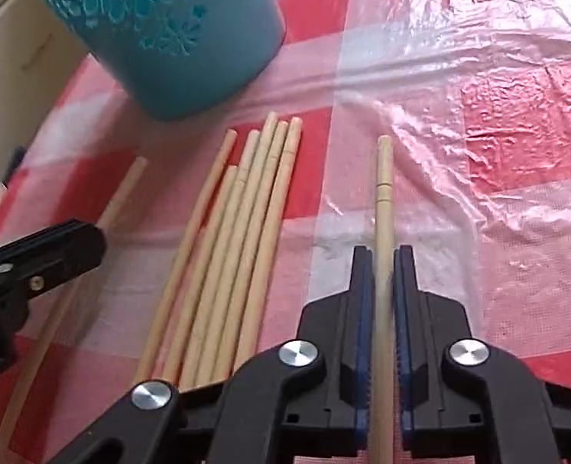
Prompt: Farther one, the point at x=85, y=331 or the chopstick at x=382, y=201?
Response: the point at x=85, y=331

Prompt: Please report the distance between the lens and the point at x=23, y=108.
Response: about 116 centimeters

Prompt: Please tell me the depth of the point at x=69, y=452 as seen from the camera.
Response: about 6 centimeters

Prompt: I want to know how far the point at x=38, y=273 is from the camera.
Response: about 15 centimeters

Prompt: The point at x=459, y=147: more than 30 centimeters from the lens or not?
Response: nope

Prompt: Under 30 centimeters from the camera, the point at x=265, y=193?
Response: yep

